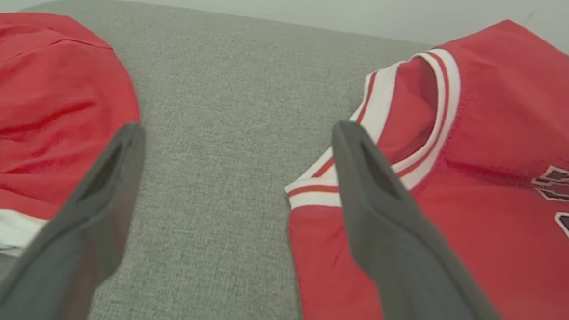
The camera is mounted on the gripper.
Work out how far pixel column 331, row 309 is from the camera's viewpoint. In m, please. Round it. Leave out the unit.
0.20
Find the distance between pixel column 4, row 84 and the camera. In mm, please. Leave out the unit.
258
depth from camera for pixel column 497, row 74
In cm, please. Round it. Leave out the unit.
28
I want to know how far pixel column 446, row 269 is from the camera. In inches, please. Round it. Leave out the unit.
3
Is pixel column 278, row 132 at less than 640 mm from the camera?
yep
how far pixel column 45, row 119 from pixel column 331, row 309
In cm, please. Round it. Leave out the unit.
18
